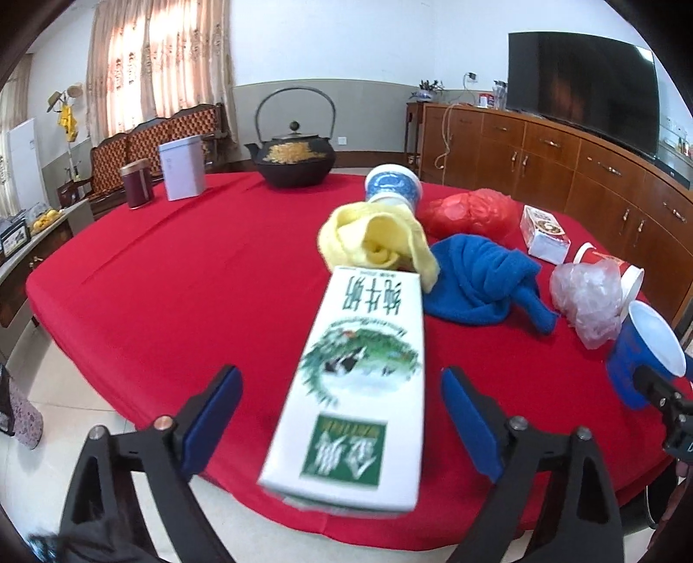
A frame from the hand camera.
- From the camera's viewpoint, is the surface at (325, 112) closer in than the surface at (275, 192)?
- No
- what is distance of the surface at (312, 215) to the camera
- 1.1 feet
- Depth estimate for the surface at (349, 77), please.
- 6.2 feet
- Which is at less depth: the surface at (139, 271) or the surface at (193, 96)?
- The surface at (139, 271)
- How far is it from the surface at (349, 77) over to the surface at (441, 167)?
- 4.2 feet
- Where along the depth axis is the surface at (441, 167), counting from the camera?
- 6.0 feet
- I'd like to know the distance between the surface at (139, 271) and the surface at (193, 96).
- 8.4 feet
